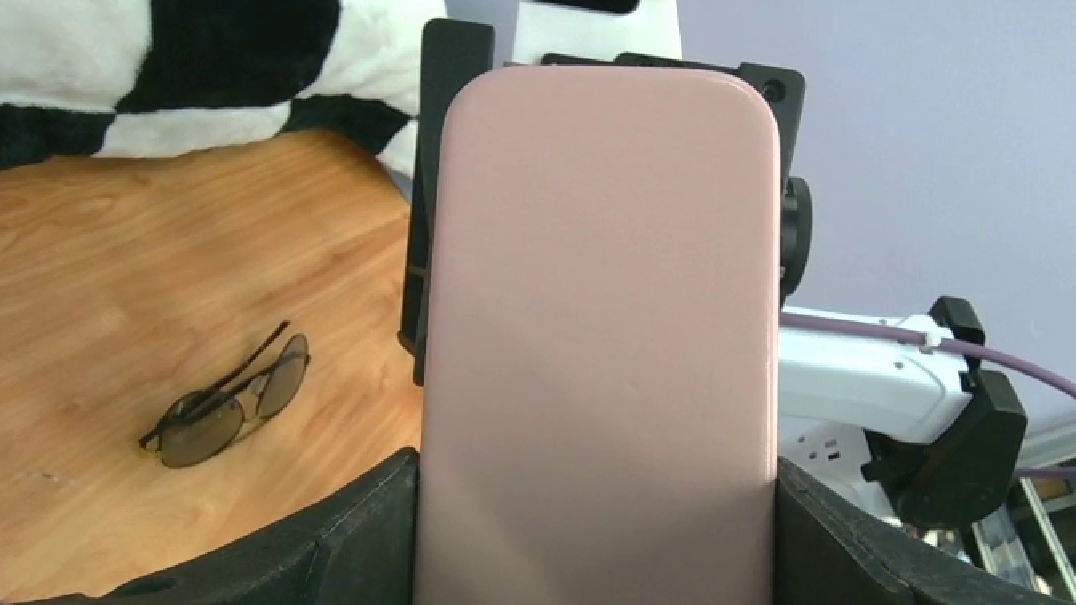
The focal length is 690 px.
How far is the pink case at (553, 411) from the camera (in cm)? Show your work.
Actual size ~ 6.5 cm
Edges: (425, 408), (774, 417)
Apparent size = sqrt((774 - 425)**2 + (417 - 408)**2) = 349 px
Depth = focal length * actual size / apparent size = 690 * 6.5 / 349 = 12.9 cm
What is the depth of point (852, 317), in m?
0.39
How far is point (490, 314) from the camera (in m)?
0.13
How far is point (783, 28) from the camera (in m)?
0.63
